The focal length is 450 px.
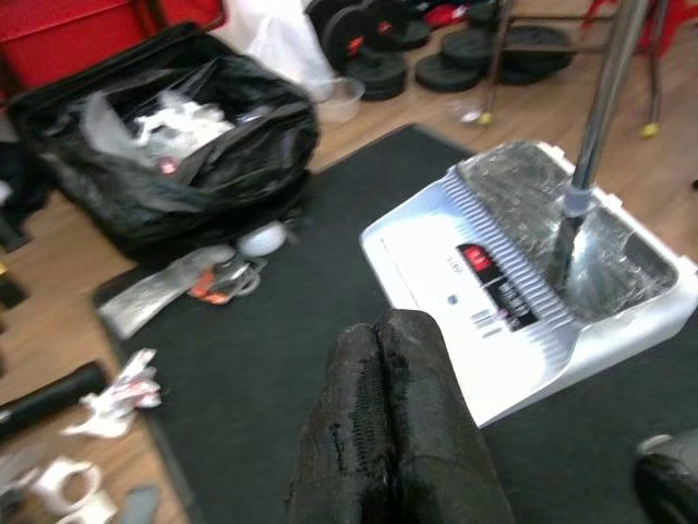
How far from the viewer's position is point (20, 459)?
676 mm

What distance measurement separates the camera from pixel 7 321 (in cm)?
86.2

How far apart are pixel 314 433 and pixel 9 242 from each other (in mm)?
1211

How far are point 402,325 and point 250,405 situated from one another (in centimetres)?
68.3

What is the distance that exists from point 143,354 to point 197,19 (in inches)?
37.59

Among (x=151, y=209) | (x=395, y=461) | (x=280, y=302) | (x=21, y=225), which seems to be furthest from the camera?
(x=21, y=225)

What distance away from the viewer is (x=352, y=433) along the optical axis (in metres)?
0.064

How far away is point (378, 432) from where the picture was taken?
0.065m

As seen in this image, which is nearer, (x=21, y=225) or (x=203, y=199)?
(x=203, y=199)

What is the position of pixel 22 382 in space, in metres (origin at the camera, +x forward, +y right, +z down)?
(0.771, -0.583, 0.220)

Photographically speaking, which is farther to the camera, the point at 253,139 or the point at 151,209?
the point at 253,139

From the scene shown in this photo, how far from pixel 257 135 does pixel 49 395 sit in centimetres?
57.2

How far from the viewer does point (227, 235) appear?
852mm

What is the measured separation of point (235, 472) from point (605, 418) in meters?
0.549

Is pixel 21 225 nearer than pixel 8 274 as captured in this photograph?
No

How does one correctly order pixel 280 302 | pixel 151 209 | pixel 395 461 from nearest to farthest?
pixel 395 461, pixel 151 209, pixel 280 302

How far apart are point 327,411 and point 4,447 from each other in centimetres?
87.9

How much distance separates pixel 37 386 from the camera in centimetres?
76.3

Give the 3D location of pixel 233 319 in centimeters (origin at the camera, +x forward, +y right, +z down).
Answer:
(81.9, -22.3, 11.4)

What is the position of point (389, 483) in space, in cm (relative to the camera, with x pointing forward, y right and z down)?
(6.0, 0.5, 3.1)

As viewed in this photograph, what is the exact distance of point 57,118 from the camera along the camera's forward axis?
85.7 cm

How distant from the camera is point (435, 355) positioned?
76 mm

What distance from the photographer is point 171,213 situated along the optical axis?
0.737m
